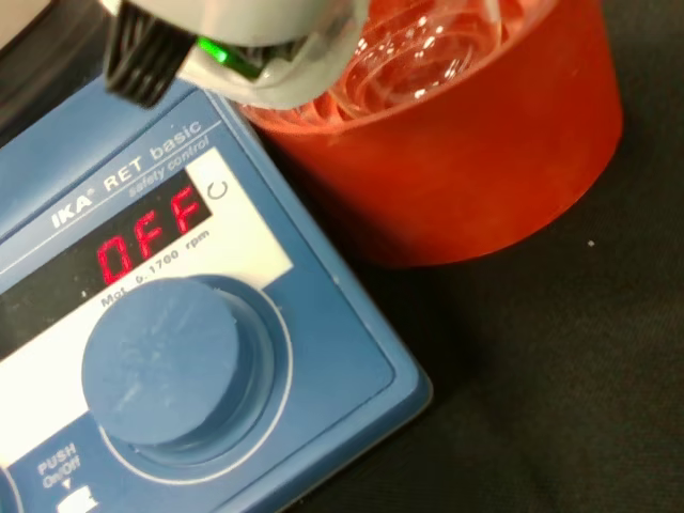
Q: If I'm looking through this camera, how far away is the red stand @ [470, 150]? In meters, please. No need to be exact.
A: 0.14 meters, roughly.
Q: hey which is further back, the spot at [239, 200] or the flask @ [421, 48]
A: The more distant is the flask @ [421, 48].
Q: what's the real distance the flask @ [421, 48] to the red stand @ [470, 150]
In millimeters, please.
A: It comes to 50 millimeters.
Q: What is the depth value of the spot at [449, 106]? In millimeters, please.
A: Its depth is about 134 millimeters.
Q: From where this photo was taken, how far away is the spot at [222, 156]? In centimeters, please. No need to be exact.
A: Its depth is about 15 centimeters.
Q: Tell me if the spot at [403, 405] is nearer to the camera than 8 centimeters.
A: no
